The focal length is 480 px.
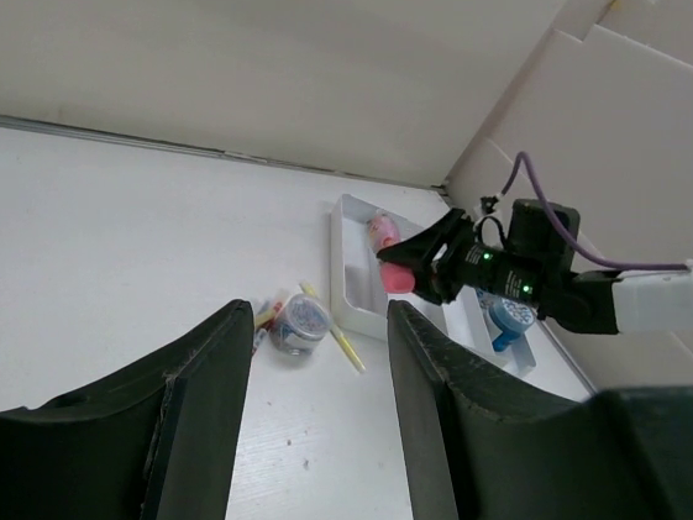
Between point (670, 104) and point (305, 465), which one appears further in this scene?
point (670, 104)

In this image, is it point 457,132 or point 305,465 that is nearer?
point 305,465

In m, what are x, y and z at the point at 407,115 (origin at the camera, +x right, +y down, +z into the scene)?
(0.119, -0.285, 0.953)

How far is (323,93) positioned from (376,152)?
0.202 metres

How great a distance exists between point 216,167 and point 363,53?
31.1cm

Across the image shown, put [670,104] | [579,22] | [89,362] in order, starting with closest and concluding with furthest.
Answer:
[89,362]
[670,104]
[579,22]

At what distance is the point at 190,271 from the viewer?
1.963 feet

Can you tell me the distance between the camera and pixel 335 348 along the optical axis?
62.0cm

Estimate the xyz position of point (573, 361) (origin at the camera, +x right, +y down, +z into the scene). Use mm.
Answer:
(408, 182, 873)

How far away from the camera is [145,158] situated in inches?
28.01

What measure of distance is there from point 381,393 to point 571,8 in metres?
0.836

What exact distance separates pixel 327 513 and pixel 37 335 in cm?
32.5

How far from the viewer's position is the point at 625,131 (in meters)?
0.845

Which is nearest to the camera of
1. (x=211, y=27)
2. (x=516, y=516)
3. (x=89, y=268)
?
(x=516, y=516)

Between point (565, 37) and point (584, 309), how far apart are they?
26.35 inches

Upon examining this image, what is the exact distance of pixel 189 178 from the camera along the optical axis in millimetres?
726

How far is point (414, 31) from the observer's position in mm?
817

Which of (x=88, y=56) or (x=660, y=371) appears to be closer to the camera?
(x=88, y=56)

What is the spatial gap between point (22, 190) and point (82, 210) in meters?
0.068

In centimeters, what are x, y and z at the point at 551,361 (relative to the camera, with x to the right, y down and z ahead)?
(35.5, 17.5, 84.1)

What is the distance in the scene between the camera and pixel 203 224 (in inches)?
26.32

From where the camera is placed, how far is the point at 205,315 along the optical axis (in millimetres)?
561

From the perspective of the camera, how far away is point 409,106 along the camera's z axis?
0.939m
